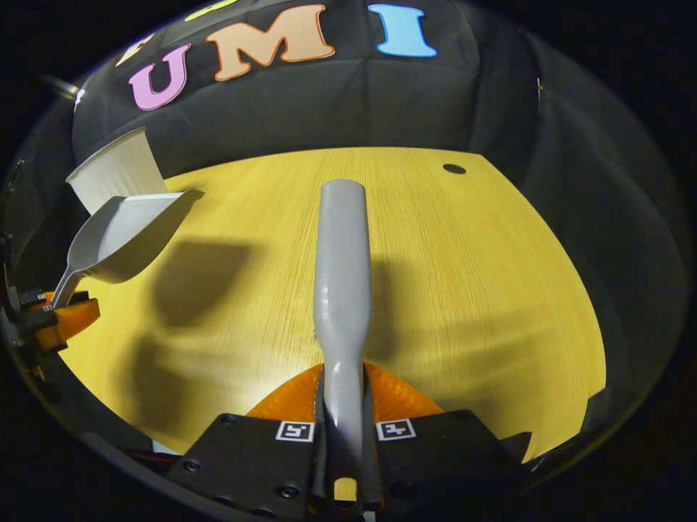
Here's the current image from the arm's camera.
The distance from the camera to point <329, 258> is 13.0 cm.
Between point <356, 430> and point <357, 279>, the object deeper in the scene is point <357, 279>.
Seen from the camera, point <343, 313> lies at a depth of 11.6 cm.
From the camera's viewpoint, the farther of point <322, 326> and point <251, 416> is point <322, 326>.
